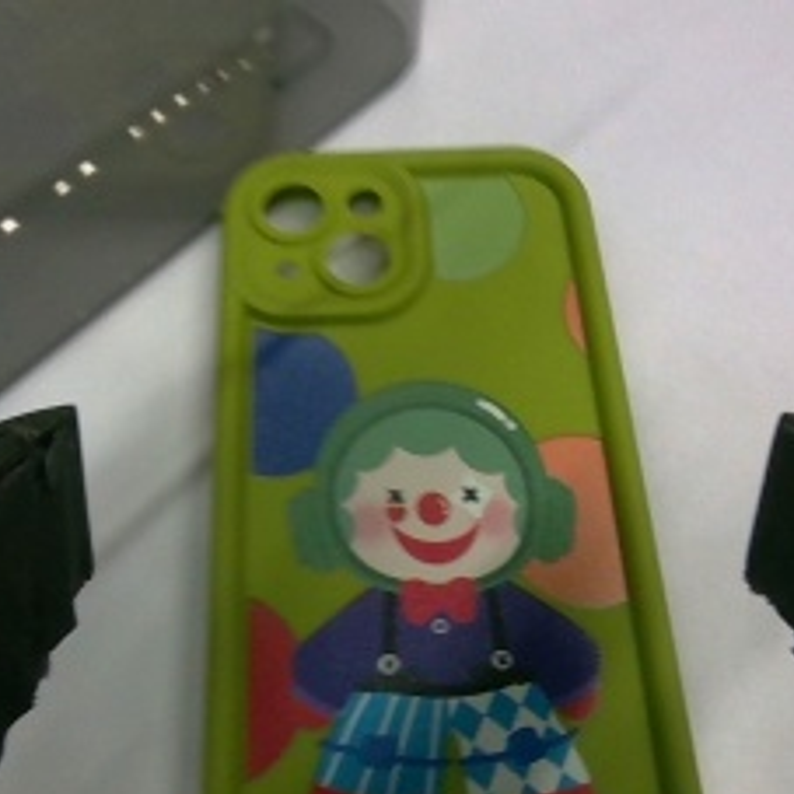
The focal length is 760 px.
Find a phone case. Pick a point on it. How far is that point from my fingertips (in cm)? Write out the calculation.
Where the fingertips would meet: pixel (414, 471), depth: about 11.4 cm
Phone case: pixel (445, 701), depth: about 11.9 cm
Ahead = object depth - fingertip depth = 11.9 - 11.4 = 0.5 cm
Right of the fingertips: about 0.5 cm
Down from the fingertips: about 3.7 cm
Straight-line distance = sqrt(ahead^2 + right^2 + down^2) = sqrt(0.5^2 + 0.5^2 + 3.7^2) = 3.8 cm
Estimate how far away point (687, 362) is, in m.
0.154
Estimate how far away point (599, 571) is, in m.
0.127
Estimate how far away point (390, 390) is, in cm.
14.0
